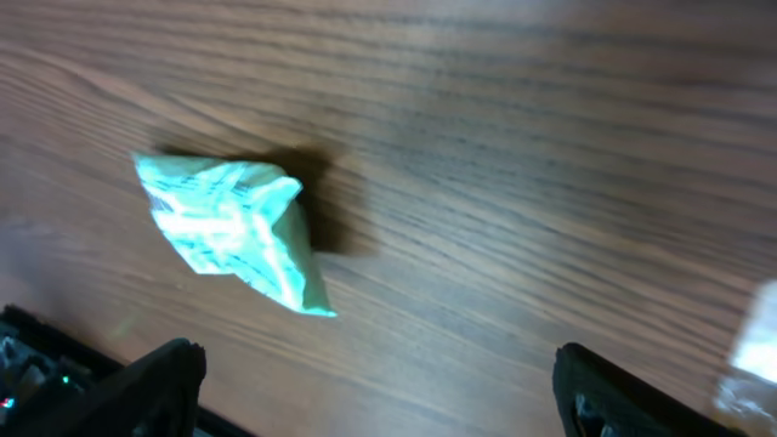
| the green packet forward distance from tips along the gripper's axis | 9 cm. |
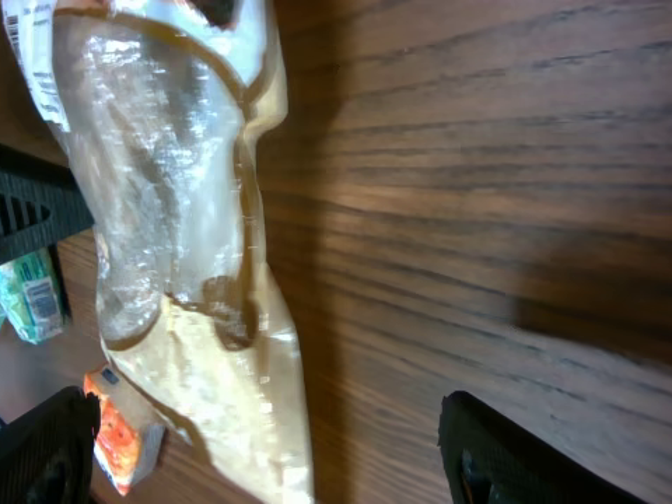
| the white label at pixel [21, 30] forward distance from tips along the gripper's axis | 7 cm. |
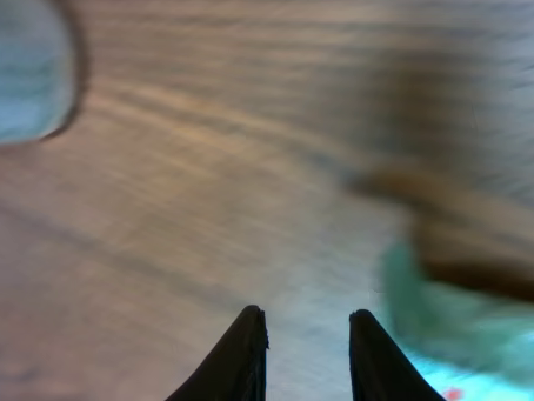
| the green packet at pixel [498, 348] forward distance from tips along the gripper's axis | 2 cm. |
